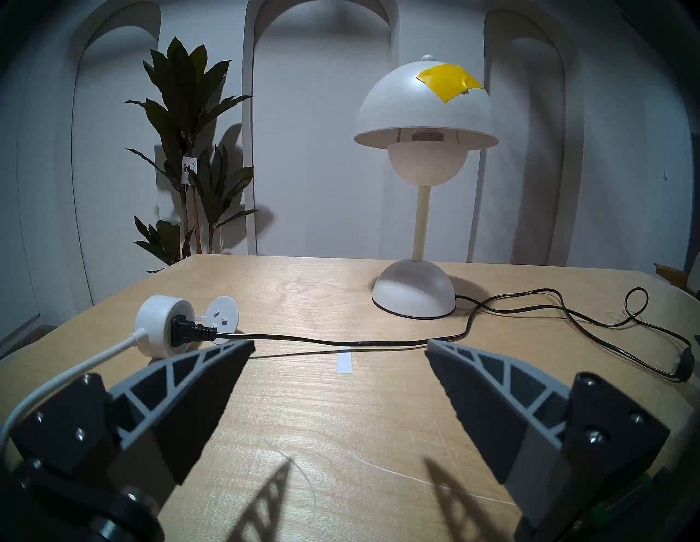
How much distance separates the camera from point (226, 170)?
4.175 feet

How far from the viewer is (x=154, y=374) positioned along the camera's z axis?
6.9 cm

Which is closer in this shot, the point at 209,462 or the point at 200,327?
the point at 209,462

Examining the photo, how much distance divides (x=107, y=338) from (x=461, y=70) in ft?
1.580

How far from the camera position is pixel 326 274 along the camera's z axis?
0.491 meters

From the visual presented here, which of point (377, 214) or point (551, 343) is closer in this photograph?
point (551, 343)

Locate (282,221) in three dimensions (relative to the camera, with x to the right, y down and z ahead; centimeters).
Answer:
(-38.9, -29.3, 162.0)

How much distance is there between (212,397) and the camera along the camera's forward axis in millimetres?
79

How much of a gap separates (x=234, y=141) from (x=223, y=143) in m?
0.057

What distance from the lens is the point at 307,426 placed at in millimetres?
177

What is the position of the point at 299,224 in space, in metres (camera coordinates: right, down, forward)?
(-0.286, -0.276, 1.633)

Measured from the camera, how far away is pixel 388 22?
4.435ft

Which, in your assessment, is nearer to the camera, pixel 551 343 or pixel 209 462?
pixel 209 462

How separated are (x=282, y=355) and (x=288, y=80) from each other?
5.436ft

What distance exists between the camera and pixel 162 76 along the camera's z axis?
0.888 m

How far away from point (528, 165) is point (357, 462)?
2139 mm

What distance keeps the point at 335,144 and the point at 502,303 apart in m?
1.416

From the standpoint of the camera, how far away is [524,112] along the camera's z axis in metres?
1.571

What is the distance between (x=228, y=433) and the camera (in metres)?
0.166

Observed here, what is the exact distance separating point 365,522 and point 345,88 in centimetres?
176.9

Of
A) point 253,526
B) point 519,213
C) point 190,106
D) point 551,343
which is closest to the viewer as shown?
point 253,526

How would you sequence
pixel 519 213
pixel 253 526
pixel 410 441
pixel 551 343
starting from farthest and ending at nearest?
pixel 519 213, pixel 551 343, pixel 410 441, pixel 253 526

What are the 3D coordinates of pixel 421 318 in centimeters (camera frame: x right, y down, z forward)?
(9.6, 6.2, 33.5)
